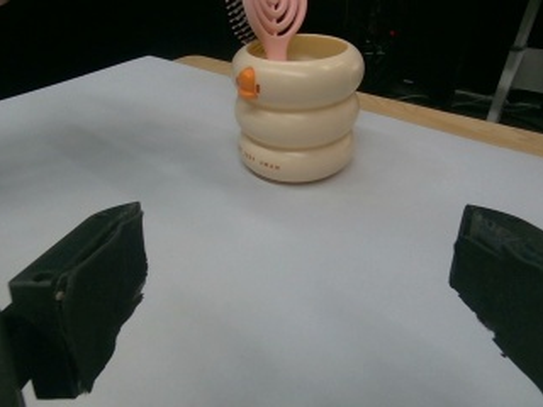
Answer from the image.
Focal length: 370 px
please estimate depth for the holder seen at <296, 105>
[m] Tell me briefly.
Around 0.264 m.
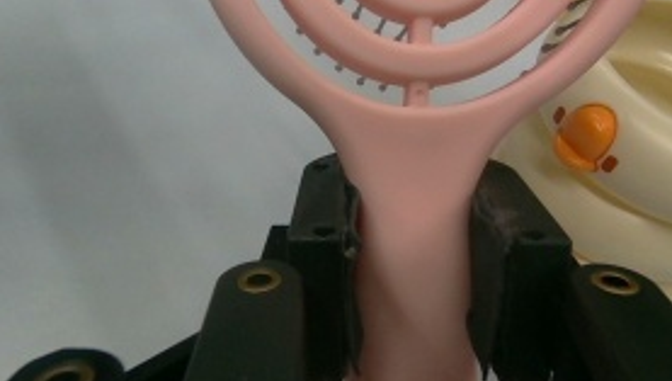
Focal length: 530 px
please estimate depth for the brush seen at <423, 37>
[m] Tell me briefly.
Around 0.069 m.
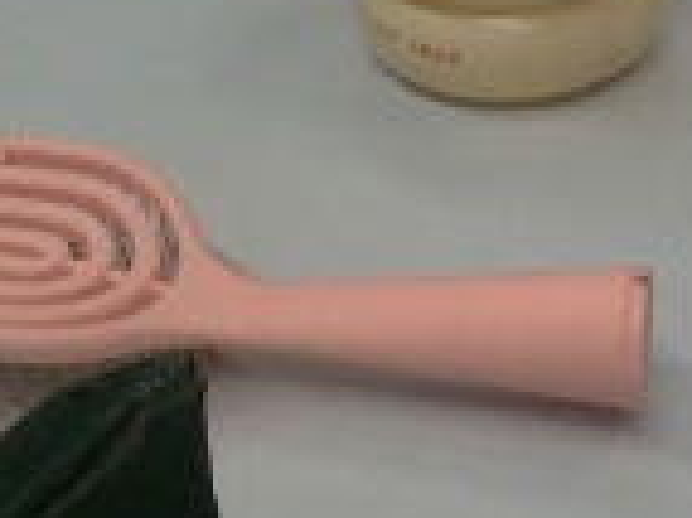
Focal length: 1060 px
please estimate depth for the brush seen at <128, 292>
[m] Tell me briefly.
Around 0.244 m.
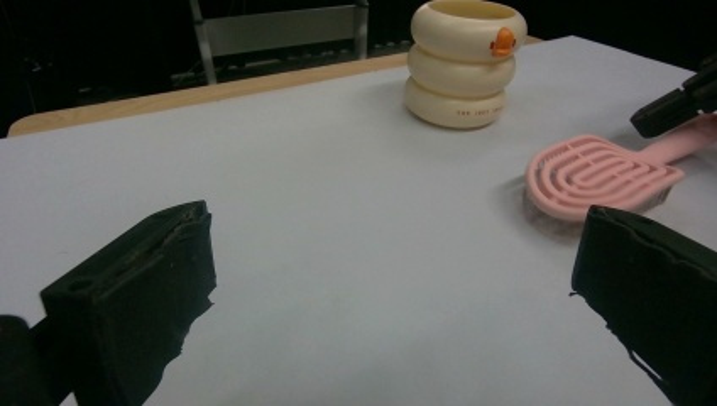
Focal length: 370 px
please estimate depth for the hairbrush seen at <597, 170>
[m] Tell me briefly.
Around 0.254 m.
